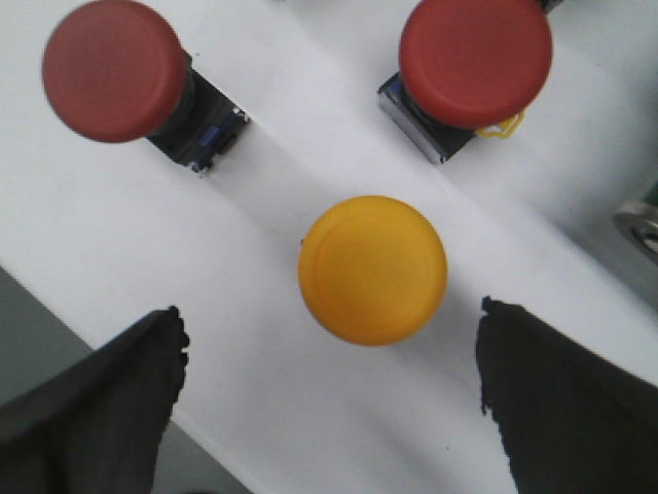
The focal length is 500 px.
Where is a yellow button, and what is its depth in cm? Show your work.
Location: (372, 269)
Opposite edges: (298, 270), (447, 270)
Span in the image = 447 − 298 = 149 px
Physical span ≈ 3.8 cm
Depth = focal length × physical span / span in the image = 500 × 3.8 / 149 = 12.8 cm
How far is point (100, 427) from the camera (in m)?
0.078
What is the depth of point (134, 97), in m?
0.130
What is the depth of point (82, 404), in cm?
7.4
